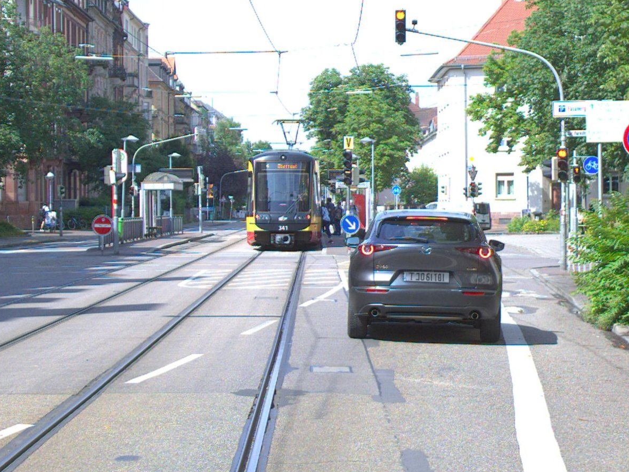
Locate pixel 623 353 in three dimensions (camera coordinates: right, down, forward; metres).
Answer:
(3.49, 1.32, 20.48)

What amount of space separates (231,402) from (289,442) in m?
2.50

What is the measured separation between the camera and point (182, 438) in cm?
1216

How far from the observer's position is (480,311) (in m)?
20.5

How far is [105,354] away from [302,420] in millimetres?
5982

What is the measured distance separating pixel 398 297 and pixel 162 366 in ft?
12.3

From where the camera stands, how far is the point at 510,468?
10.9m

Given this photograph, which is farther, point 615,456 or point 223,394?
point 223,394

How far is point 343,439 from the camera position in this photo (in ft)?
39.9

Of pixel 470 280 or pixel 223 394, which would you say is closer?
pixel 223 394

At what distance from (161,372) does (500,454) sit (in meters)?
6.06

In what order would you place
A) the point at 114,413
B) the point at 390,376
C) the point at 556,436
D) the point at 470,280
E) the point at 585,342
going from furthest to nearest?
the point at 585,342 → the point at 470,280 → the point at 390,376 → the point at 114,413 → the point at 556,436

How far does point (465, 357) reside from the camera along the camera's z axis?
63.5ft

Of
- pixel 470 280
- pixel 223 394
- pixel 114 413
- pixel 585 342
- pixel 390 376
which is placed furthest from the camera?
pixel 585 342

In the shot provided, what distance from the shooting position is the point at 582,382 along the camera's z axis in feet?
55.6

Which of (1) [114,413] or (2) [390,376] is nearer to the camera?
(1) [114,413]

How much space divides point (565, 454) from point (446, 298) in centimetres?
891

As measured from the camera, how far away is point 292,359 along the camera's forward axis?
61.9ft

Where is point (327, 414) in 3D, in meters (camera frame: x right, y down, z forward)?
(0.10, 1.34, 13.71)

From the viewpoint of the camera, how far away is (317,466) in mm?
10850

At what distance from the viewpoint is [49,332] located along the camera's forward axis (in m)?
22.5

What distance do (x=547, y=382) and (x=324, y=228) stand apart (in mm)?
45853

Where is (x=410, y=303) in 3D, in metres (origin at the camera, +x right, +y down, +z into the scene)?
(1.08, 0.76, 20.43)
